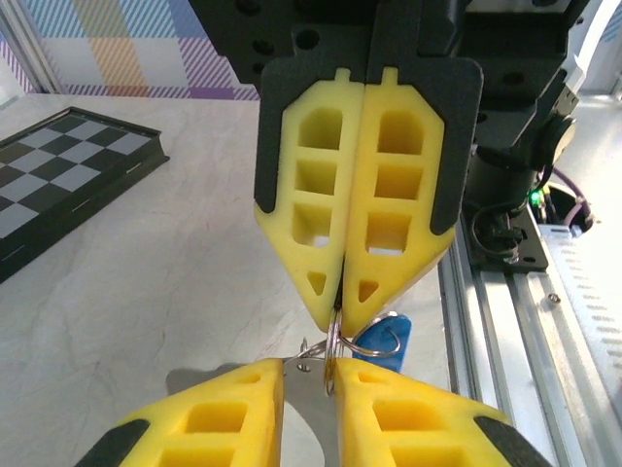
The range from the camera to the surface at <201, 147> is 54.1 centimeters.
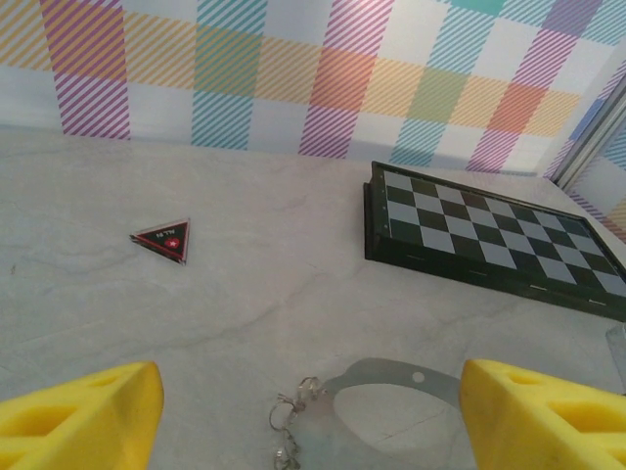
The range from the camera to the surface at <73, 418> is 6.6 centimeters.
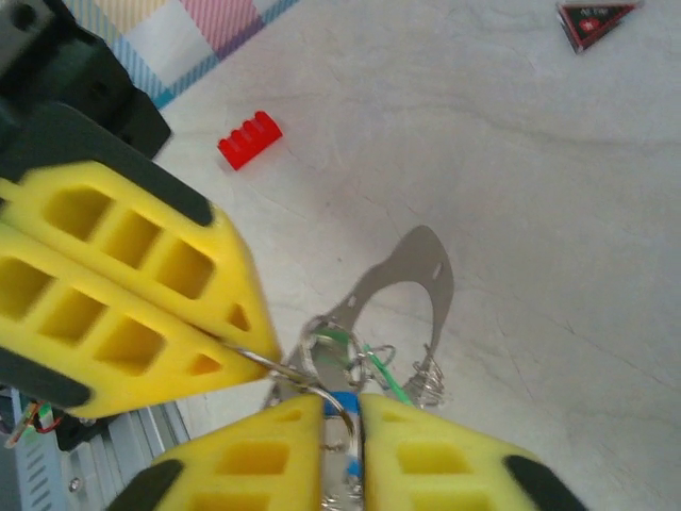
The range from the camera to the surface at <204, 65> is 61.5 centimeters.
